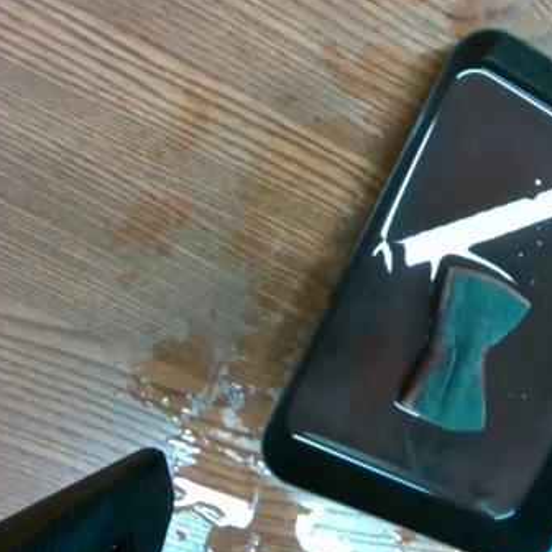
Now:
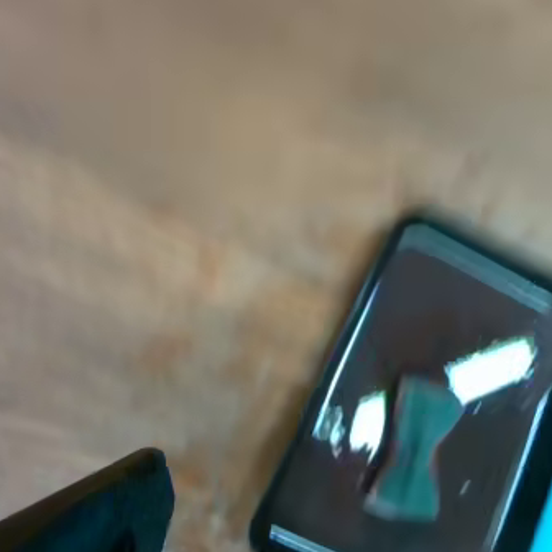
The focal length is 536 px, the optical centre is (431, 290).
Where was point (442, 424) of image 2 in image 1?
[498, 326]
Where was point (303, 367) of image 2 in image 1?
[328, 239]
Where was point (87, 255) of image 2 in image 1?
[38, 85]
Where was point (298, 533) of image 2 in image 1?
[321, 434]
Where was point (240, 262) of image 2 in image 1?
[241, 100]
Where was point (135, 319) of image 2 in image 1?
[111, 175]
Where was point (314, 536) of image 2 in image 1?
[341, 438]
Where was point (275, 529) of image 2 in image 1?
[294, 431]
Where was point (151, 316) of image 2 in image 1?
[131, 172]
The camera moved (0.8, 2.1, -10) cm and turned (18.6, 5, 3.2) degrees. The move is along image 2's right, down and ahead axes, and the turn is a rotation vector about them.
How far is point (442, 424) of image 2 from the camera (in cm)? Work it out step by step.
Same point in image 1: (498, 326)
Lens distortion: small
With the camera's turn undone = (498, 326) rotated by (-18.6, -5, -3.2) degrees = (461, 507)
Parallax in y = 507 - 424 = 83 px
Pixels from centre = 507 - 290 = 217 px
Depth = (focal length × move down - pixels from centre × move ahead) / parallax = (536 × 2.1 - 217 × (-10)) / 83 = (1125.6 - (-2170)) / 83 = 3295.6 / 83 = 39.7 cm
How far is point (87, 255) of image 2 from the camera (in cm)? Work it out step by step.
Same point in image 1: (38, 85)
Lens distortion: too large to triangulate
Estimated depth ≈ 38.7 cm
